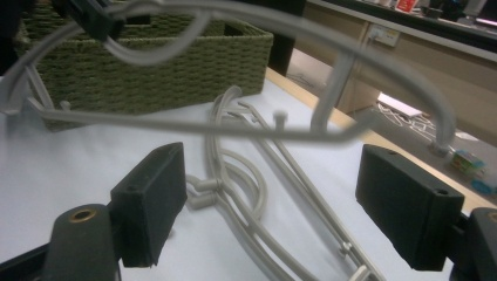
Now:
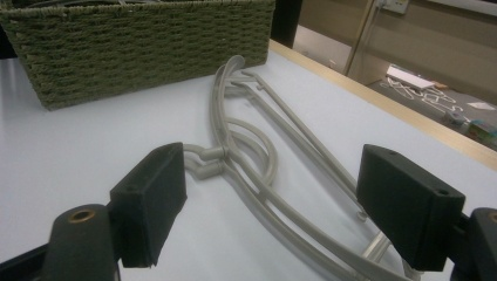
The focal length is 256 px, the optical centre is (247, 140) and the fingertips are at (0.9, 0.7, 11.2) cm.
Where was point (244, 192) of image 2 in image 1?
[234, 224]
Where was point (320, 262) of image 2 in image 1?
out of view
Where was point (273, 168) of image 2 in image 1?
[263, 201]
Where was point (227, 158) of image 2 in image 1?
[221, 190]
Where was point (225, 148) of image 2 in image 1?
[219, 180]
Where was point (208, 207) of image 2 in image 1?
[199, 238]
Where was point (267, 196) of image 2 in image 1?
[255, 229]
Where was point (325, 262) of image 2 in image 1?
out of view
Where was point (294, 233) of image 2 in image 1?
[279, 267]
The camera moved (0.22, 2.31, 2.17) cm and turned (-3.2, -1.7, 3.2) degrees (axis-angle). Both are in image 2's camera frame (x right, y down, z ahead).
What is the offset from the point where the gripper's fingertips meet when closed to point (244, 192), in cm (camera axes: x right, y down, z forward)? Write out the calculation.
Same point in image 1: (234, 224)
Lens distortion: small
Without the rotation = (234, 224) rotated by (3.2, 1.7, -3.2) degrees = (246, 209)
Shift in y = 209 - 192 = 17 px
Pixels from centre = 209 - 140 = 69 px
Depth = (focal length × move down - pixels from centre × move ahead) / shift = (256 × 2.31 - 69 × 2.17) / 17 = (591.36 - 149.73) / 17 = 441.63 / 17 = 26.0 cm
Right of the camera = (x - centre x) × depth / focal length = (244 - 247) × 26.0 / 256 = -0.3 cm
Down from the camera = (y - centre y) × depth / focal length = (192 - 140) × 26.0 / 256 = 5.3 cm
From the fingertips = (right, down, depth) - fingertips = (-0.3, 5.3, 26.0) - (0.9, 0.7, 11.2) = (-1.2, 4.6, 14.8) cm
Would closing now pinch that exact spot? no
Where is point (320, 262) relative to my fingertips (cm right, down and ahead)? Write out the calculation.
Same point in image 1: out of view, so can't triangulate
Depth ≈ 20.4 cm
Right of the camera = (x - centre x) × depth / focal length = (320 - 247) × 20.4 / 256 = 5.8 cm
Down from the camera = (y - centre y) × depth / focal length = (262 - 140) × 20.4 / 256 = 9.7 cm
From the fingertips = (right, down, depth) - fingertips = (5.8, 9.7, 20.4) - (0.9, 0.7, 11.2) = (4.9, 9.0, 9.2) cm
Would closing now pinch that exact spot? no
